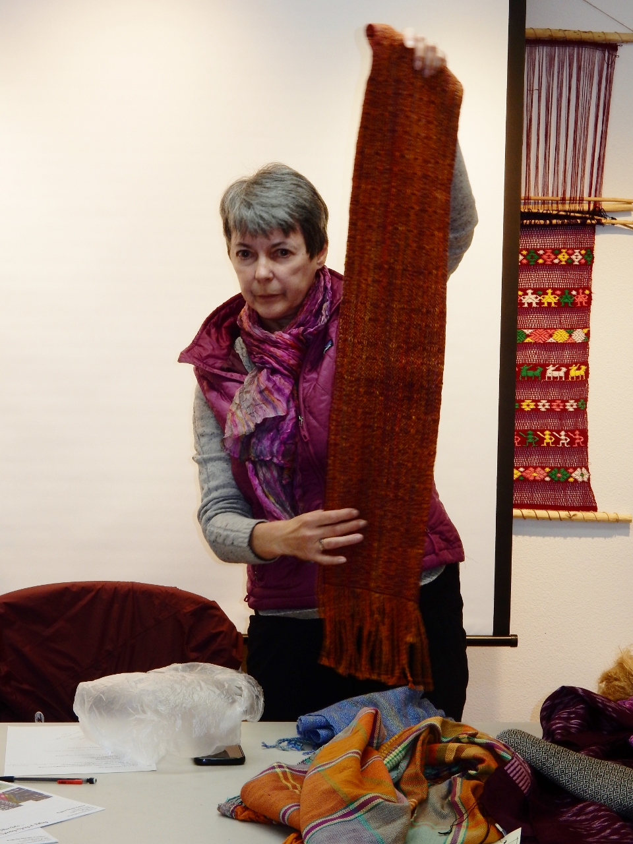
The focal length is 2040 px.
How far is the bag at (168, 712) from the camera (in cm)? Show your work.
Endpoints: (79, 724), (263, 698)
Actual size ≈ 27.9 cm
Size in the image = √((263 − 79)² + (724 − 698)²) = 186 px
Depth = focal length × actual size ÷ size in the image = 2040 × 27.9 ÷ 186 = 306.0 cm
